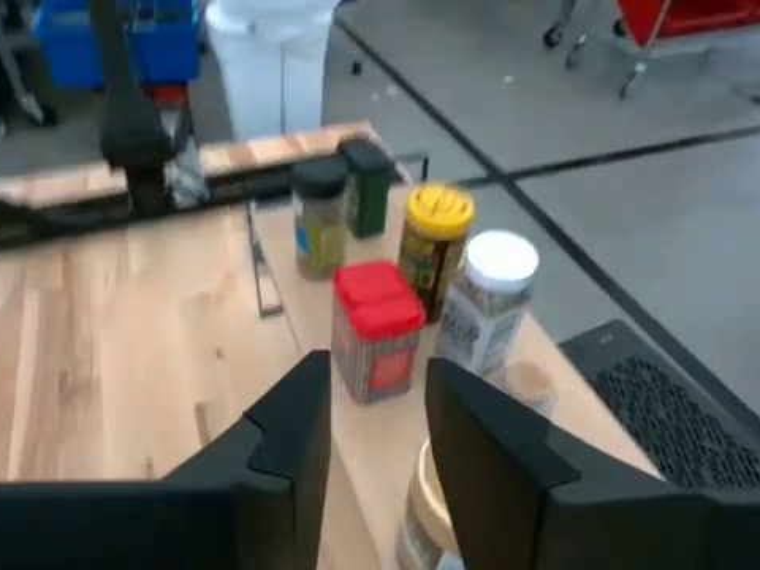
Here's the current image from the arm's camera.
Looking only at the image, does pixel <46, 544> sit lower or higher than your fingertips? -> Pixel <46, 544> is lower in the image.
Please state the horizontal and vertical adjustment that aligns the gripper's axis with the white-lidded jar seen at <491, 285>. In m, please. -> It's 0.089m right and 0.056m down in the gripper's frame.
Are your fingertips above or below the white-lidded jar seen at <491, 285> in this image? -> The fingertips appear below the white-lidded jar seen at <491, 285> in the image.
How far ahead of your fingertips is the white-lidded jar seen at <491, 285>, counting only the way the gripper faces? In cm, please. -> Roughly 20.8cm ahead of the tips.
